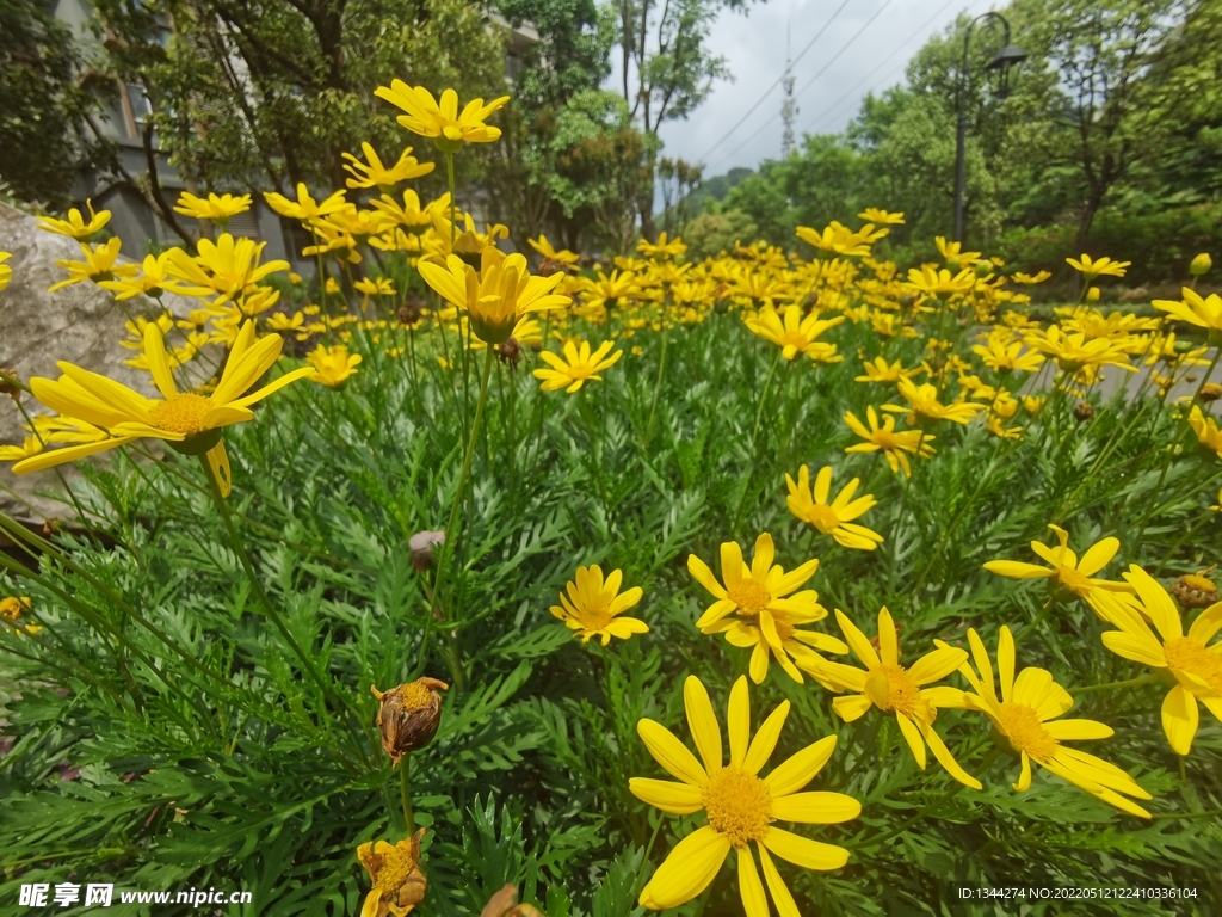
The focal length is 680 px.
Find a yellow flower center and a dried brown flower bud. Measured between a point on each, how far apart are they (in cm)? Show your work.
Yellow flower center: pixel (739, 805), depth ≈ 13.2 cm
Dried brown flower bud: pixel (408, 715), depth ≈ 13.3 cm
Offset in the image plane ≈ 6.7 cm
Depth offset = 13.3 − 13.2 = 0.1 cm
Straight-line distance = √(offset in the image plane² + depth offset²) = √(6.7² + 0.1²) = 6.7 cm
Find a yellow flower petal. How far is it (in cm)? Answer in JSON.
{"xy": [703, 722], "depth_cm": 13.9}
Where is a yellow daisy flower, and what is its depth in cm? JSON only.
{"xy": [166, 414], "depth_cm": 14.0}
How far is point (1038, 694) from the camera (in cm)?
15.6
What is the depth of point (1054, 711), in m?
0.15
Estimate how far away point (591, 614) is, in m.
0.20
